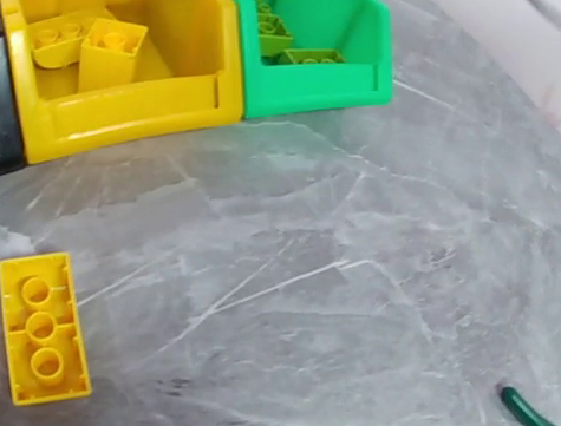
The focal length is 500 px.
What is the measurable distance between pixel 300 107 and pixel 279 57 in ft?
0.258

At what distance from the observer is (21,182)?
0.238 meters

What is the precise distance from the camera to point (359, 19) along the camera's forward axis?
330 mm

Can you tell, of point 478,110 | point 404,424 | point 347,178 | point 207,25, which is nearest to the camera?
point 404,424

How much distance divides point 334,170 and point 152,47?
0.151 m

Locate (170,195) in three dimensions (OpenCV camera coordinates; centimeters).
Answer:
(-5.9, -1.0, 26.4)

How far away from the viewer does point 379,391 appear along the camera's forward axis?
0.239m

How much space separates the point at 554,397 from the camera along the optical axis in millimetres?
277

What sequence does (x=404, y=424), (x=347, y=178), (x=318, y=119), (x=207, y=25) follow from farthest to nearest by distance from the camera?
(x=318, y=119) → (x=347, y=178) → (x=207, y=25) → (x=404, y=424)

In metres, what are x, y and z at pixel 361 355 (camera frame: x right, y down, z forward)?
(0.043, 0.072, 0.247)

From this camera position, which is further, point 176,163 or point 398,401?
point 176,163

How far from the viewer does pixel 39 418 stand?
17.7 cm

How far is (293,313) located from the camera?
0.248 meters

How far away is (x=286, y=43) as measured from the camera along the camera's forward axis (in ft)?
1.133

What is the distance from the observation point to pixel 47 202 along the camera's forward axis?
23.7cm

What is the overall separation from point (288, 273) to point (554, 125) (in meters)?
0.475

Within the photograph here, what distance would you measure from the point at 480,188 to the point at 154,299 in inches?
10.40

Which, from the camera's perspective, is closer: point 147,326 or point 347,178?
point 147,326

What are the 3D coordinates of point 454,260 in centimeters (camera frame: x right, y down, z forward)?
(11.4, 2.8, 31.0)

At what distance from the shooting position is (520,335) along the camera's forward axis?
0.295 meters

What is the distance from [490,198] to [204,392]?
0.268 meters

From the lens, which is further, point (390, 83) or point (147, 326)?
point (390, 83)

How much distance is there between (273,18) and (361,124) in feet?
0.343
